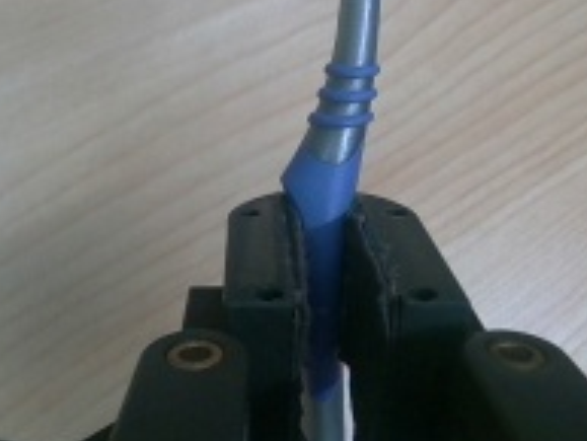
Operator: Estimate how far the toothbrush at x=336, y=156 lies from the point at x=199, y=4 in the physical scene. Report lengths in millimetres. Roughly is fine.
Robot: 105
